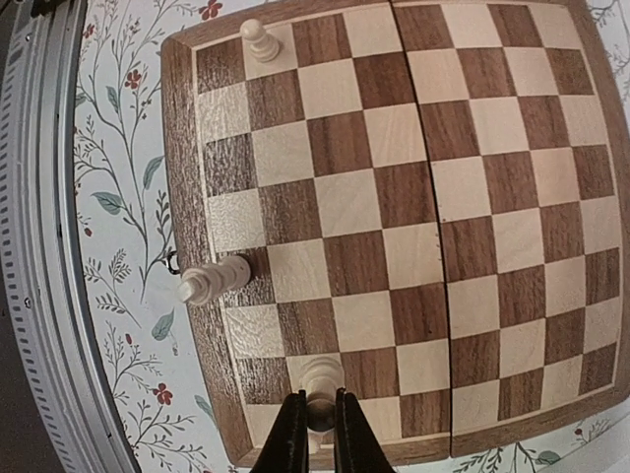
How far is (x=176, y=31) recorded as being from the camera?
0.659ft

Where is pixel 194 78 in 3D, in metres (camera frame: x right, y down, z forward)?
(-0.072, -0.092, 0.174)

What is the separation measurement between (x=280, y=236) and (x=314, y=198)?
26mm

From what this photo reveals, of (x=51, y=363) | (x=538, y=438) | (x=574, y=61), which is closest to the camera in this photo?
(x=574, y=61)

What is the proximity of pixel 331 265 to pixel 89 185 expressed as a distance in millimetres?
196

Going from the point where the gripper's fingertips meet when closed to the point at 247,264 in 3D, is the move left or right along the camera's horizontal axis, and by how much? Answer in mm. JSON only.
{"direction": "left", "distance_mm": 38}

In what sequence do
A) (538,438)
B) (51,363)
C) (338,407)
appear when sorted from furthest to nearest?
(51,363) → (538,438) → (338,407)

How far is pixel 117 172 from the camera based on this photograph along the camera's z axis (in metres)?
0.212

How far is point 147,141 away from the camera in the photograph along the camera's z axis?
0.679ft

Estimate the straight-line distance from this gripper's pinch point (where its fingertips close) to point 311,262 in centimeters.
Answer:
8.5

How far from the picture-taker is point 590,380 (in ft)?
0.488

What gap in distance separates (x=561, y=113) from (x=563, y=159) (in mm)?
26

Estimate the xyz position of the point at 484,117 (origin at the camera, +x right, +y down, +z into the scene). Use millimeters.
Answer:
(88, -61, 153)

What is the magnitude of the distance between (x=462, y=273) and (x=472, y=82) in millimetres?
101

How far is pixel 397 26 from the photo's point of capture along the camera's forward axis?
0.515ft

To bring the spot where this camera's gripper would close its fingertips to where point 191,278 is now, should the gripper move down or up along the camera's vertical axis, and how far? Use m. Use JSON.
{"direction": "up", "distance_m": 0.035}

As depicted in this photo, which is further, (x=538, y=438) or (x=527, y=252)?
(x=538, y=438)

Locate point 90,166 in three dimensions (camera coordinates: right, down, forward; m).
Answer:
(-0.175, -0.053, 0.216)

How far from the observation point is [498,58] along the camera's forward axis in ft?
0.491

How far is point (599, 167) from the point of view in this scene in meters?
0.144

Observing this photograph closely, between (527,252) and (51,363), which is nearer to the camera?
(527,252)

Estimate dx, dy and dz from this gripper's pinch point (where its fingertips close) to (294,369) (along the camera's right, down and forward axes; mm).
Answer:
(-13, 21, 80)

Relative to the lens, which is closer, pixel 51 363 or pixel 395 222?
pixel 395 222

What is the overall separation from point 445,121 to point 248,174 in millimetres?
106

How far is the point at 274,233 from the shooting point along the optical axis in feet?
0.563

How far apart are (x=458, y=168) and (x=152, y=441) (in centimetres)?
30.1

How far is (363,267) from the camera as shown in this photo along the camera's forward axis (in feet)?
0.544
